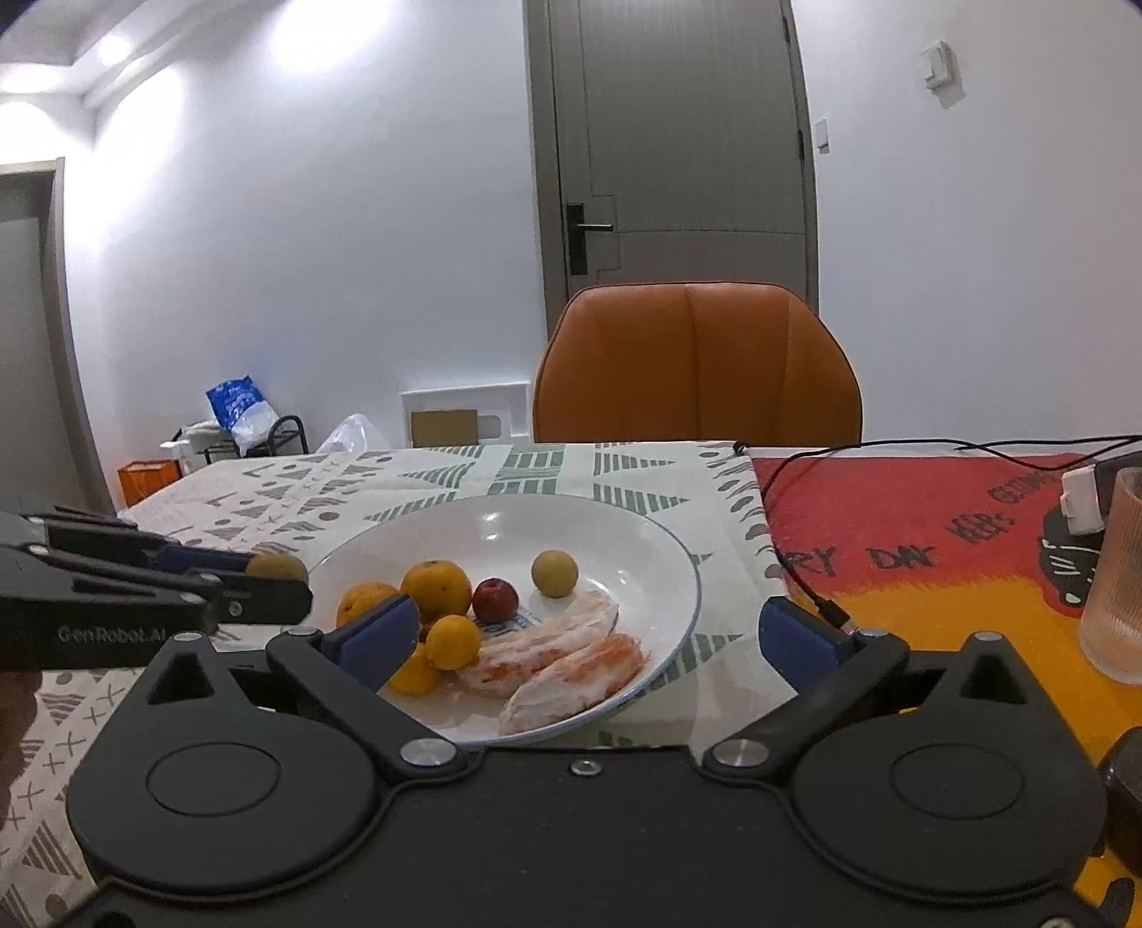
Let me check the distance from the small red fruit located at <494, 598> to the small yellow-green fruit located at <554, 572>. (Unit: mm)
37
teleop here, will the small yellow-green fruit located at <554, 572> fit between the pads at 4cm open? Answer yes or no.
Yes
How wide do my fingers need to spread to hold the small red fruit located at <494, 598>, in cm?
2.5
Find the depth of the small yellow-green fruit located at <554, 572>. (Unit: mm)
287
